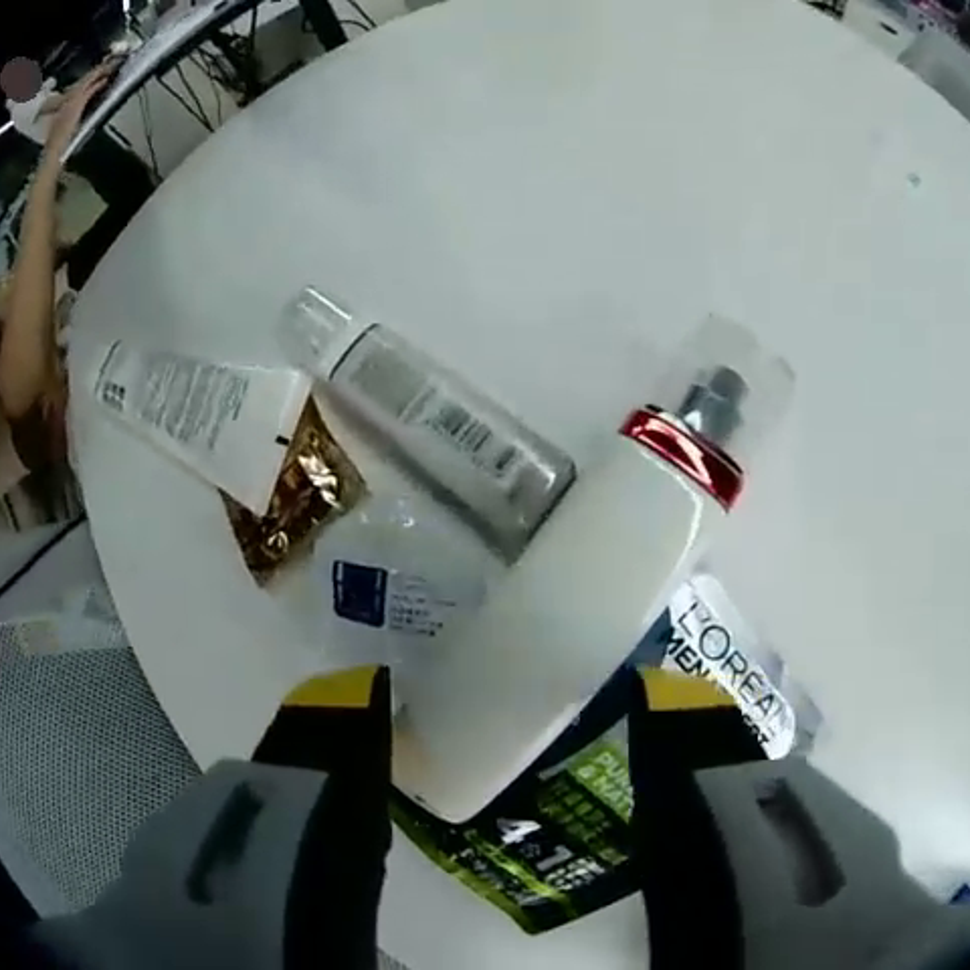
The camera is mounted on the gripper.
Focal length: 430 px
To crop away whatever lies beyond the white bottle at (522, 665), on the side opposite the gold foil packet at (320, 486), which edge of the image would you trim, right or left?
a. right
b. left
a

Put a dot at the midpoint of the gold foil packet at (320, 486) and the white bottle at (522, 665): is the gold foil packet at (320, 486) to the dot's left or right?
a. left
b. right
a

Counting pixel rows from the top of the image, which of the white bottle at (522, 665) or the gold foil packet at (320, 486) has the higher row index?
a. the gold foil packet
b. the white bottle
b

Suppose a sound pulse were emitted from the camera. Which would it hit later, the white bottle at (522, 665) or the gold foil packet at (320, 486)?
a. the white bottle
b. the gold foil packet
b

